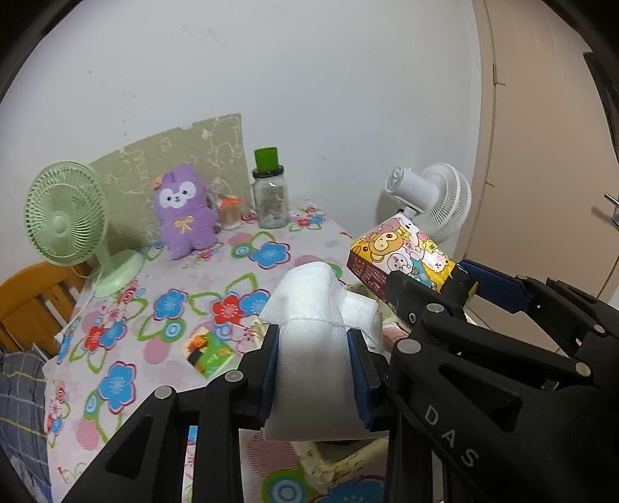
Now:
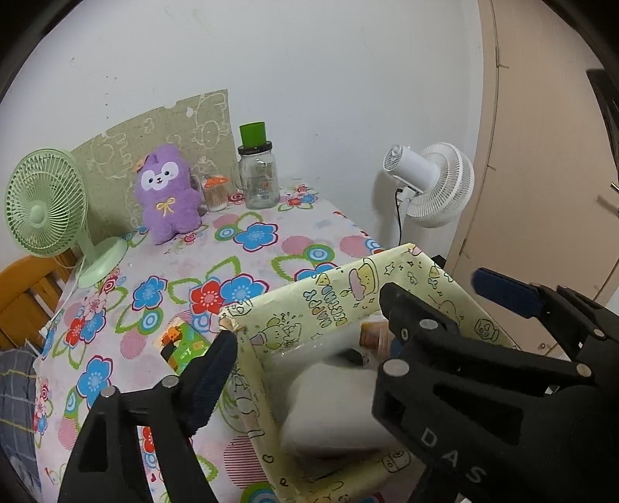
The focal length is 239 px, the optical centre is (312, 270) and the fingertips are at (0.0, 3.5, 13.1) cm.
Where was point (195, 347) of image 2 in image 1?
[220, 353]
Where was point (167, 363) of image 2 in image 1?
[194, 367]
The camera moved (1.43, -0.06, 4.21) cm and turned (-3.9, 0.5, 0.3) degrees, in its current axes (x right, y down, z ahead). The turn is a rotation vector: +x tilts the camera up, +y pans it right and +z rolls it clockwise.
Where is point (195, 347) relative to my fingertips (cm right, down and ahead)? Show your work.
Same point in image 1: (220, 353)
Lens distortion: too large to triangulate
Depth: about 23.0 cm
Right of the camera: about -12.8 cm
Down from the camera: about 8.5 cm
Offset = (right, down, depth) - fingertips = (-12.8, 8.5, 23.0) - (0.0, 3.5, 13.1) = (-12.8, 5.0, 9.9) cm
If I closed now, would that point be between the fingertips? no
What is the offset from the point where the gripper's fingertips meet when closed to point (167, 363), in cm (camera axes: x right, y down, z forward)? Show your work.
Same point in image 1: (194, 367)
Lens distortion: too large to triangulate
Depth: about 21.7 cm
Right of the camera: about -16.2 cm
Down from the camera: about 10.4 cm
Offset = (right, down, depth) - fingertips = (-16.2, 10.4, 21.7) - (0.0, 3.5, 13.1) = (-16.2, 6.9, 8.6) cm
If I closed now, would that point be between the fingertips? no
